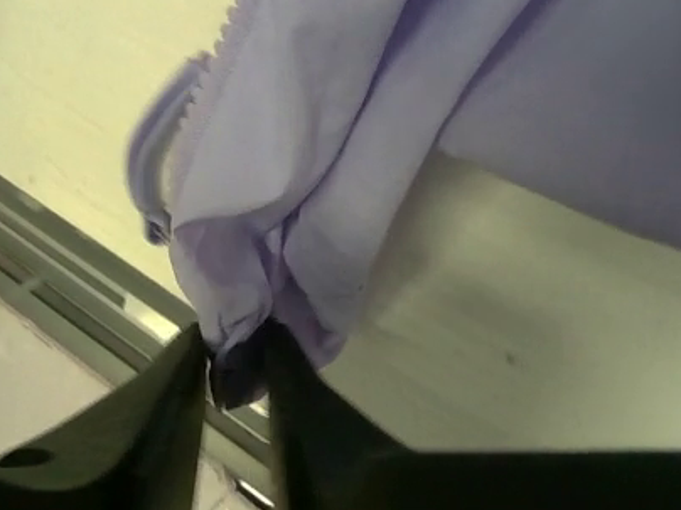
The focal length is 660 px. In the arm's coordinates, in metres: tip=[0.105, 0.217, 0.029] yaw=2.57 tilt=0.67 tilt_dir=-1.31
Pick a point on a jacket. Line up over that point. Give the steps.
Jacket: at (250, 278)
Spot straight below the gripper: (276, 302)
Offset right in the picture: about 0.010 m (as if seen from straight overhead; perspective puts the point's pixel left of the landing spot)
Offset up in the picture: about 0.023 m
Picture right, in the arm's axes = (cos(yaw), sin(yaw)) = (cos(2.57), sin(2.57)) = (-0.841, 0.541)
Picture up, in the arm's axes = (-sin(yaw), cos(yaw)) = (-0.541, -0.841)
Move = offset right * picture right + offset up * picture up = 0.010 * (-0.841, 0.541) + 0.023 * (-0.541, -0.841) = (-0.021, -0.014) m
Goal = tip + move = (0.105, 0.217) + (-0.021, -0.014) = (0.084, 0.203) m
Distance to move = sqrt((-0.021)^2 + (-0.014)^2) = 0.025 m
Already lined up (within 0.02 m)? 0.025 >= 0.02, so no
